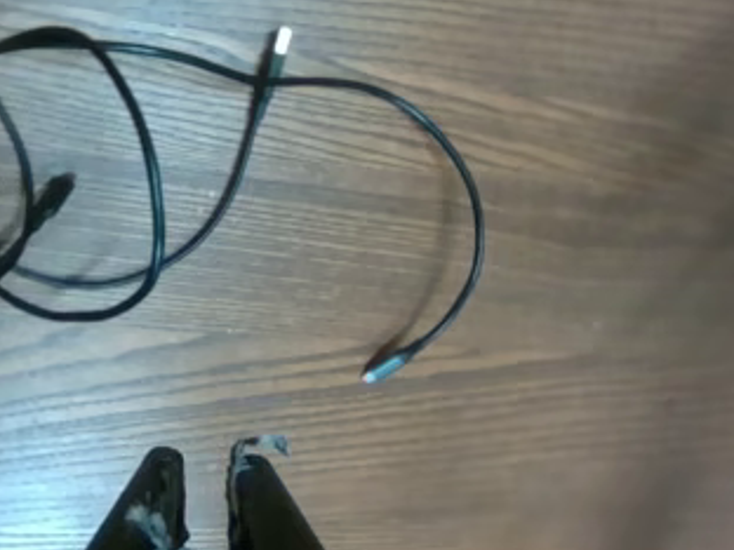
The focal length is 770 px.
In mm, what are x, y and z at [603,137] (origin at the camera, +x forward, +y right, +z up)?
(520, 148, 89)

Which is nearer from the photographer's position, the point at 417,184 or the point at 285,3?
the point at 285,3

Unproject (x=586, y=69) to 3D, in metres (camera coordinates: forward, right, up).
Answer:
(0.502, 0.135, 0.129)

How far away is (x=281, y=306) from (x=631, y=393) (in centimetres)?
27.7

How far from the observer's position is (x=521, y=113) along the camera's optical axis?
48.8 cm

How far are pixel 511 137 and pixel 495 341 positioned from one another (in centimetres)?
13.1

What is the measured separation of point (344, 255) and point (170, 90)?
14.1 centimetres

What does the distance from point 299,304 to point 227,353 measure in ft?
0.168

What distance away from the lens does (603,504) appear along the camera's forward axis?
59.8cm

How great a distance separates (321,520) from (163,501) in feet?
1.431

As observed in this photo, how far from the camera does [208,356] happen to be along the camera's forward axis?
0.432 metres

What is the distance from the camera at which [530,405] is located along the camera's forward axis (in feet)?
1.793

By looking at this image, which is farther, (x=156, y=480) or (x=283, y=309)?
(x=283, y=309)

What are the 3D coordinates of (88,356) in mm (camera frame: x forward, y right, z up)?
(399, -150, -45)

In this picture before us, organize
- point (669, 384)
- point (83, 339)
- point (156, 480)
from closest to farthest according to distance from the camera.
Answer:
point (156, 480), point (83, 339), point (669, 384)

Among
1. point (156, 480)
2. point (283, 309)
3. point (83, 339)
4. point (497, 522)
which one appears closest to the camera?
point (156, 480)

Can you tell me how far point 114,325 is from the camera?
1.319ft

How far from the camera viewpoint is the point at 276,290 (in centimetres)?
44.1

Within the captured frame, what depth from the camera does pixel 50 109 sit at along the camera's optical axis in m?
0.360

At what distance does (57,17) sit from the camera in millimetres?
351

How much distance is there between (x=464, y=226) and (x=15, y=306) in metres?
0.270

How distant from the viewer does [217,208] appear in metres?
0.412
